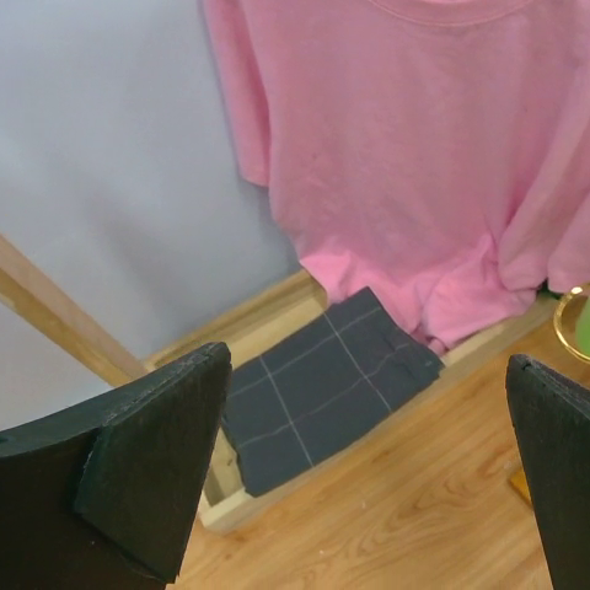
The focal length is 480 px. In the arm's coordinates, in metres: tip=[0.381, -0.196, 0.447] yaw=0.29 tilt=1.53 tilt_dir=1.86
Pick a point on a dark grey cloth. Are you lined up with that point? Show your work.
Dark grey cloth: pixel (316, 392)
Going straight down, the gripper lands at: (427, 574)
Gap right in the picture ≈ -0.116 m
Gap up in the picture ≈ 0.179 m
Picture right, in the arm's axes = (cos(yaw), sin(yaw)) = (cos(0.29), sin(0.29)) = (0.958, 0.286)
Picture up, in the arm's axes = (-sin(yaw), cos(yaw)) = (-0.286, 0.958)
Move = gap right * picture right + gap up * picture up = -0.116 * (0.958, 0.286) + 0.179 * (-0.286, 0.958) = (-0.162, 0.138) m
New position = tip + move = (0.381, -0.196) + (-0.162, 0.138) = (0.219, -0.058) m
Length of the move = sqrt((-0.162)^2 + 0.138^2) = 0.213 m
Lined up (within 0.02 m)? 0.213 >= 0.02, so no
